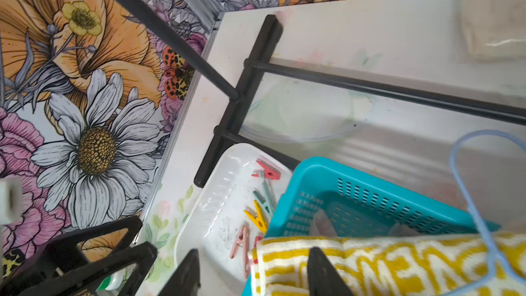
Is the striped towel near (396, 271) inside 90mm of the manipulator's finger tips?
No
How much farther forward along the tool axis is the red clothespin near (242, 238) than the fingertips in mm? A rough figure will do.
217
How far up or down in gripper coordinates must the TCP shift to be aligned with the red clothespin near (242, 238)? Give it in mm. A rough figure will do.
255 down
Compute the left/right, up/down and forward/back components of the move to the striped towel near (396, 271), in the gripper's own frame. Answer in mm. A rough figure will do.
133 to the right, 113 down, 67 forward
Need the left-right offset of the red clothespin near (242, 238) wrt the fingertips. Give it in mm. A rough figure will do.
22 to the left
